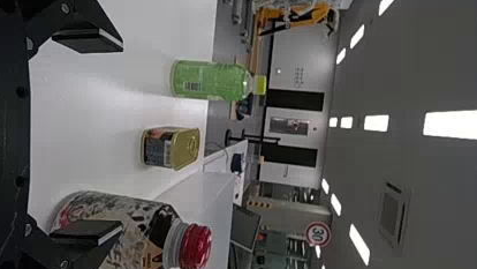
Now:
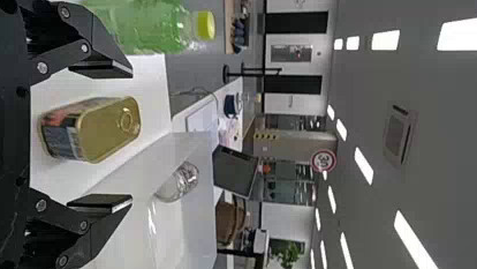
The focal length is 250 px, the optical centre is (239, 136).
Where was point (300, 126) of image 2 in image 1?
[293, 198]
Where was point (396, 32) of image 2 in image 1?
[386, 116]
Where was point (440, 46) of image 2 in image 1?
[426, 131]
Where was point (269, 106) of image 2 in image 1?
[264, 174]
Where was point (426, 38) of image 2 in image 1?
[413, 124]
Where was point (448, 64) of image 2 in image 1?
[435, 148]
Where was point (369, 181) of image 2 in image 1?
[365, 261]
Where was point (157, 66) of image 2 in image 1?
[203, 114]
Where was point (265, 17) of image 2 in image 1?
[267, 92]
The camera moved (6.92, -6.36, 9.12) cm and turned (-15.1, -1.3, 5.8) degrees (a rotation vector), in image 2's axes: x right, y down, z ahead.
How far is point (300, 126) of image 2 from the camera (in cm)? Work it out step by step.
In image 1: (293, 198)
Lens distortion: small
With the camera's turn undone = (293, 198) rotated by (15.1, 1.3, -5.8) degrees = (300, 125)
Shift in y = 125 - 126 = -1 px, too small to triangulate
Depth by eye ~ 1024.2 cm
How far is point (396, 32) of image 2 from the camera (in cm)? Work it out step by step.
In image 1: (386, 116)
Lens distortion: small
With the camera's turn undone = (386, 116) rotated by (15.1, 1.3, -5.8) degrees = (398, 29)
Shift in y = 29 - 32 = -3 px, too small to triangulate
Depth by eye ~ 400.3 cm
